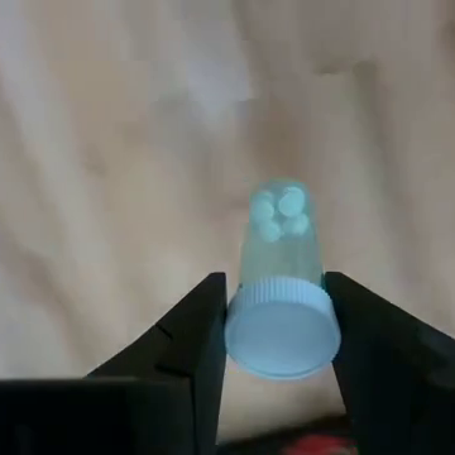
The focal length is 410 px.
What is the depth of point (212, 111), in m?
0.30
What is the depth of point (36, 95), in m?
0.31
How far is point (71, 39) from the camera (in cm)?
29.9
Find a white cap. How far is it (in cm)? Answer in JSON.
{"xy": [283, 335], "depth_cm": 9.0}
